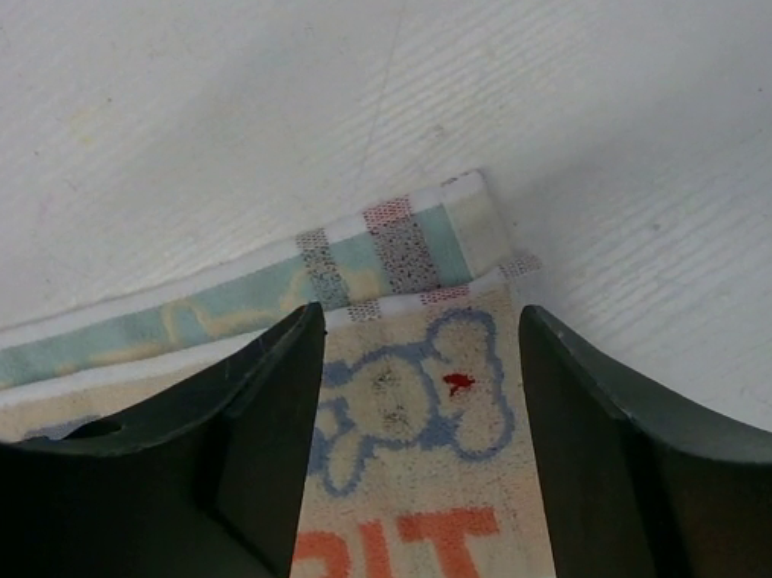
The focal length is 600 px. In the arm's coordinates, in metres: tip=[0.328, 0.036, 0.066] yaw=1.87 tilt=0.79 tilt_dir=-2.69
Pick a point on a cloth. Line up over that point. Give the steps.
Cloth: pixel (425, 239)
Where the gripper would land: (447, 285)
Error right in the image ≈ -0.008 m
Error up in the image ≈ 0.015 m
Image right, in the arm's axes = (cos(yaw), sin(yaw)) = (cos(1.87), sin(1.87)) = (-0.295, 0.956)
Image up, in the arm's axes = (-sin(yaw), cos(yaw)) = (-0.956, -0.295)
Move = error right × image right + error up × image up = -0.008 × (-0.295, 0.956) + 0.015 × (-0.956, -0.295) = (-0.012, -0.012) m
Goal = tip + move = (0.328, 0.036) + (-0.012, -0.012) = (0.316, 0.024) m
Length of the move = √((-0.012)² + (-0.012)²) = 0.017 m
Lined up already (within 0.02 m)? 0.017 < 0.02, so yes
